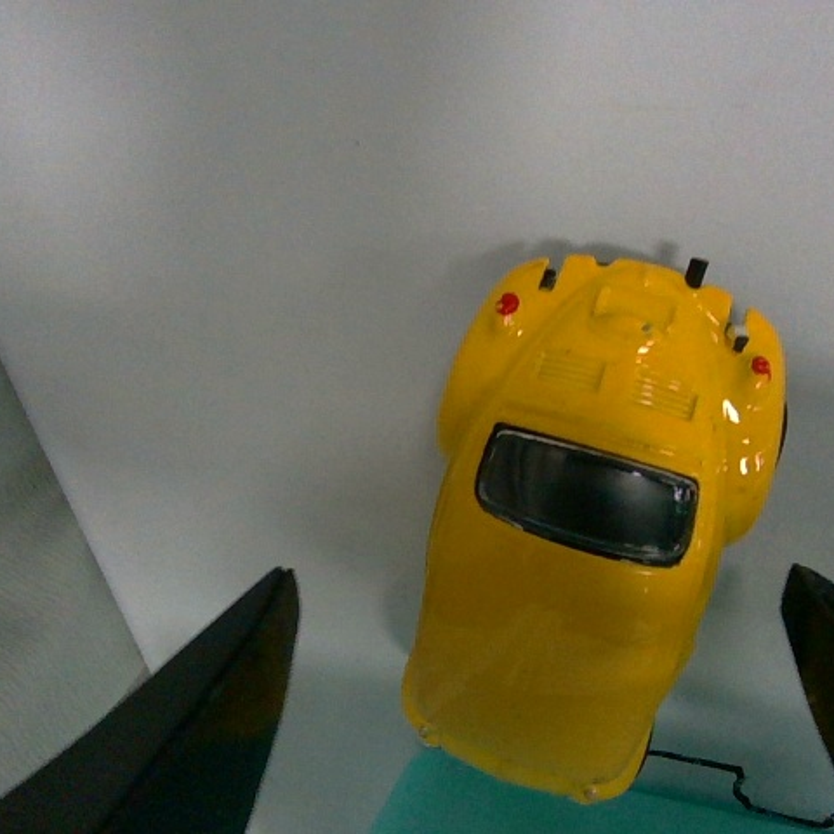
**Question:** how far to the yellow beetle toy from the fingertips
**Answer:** 0.020 meters

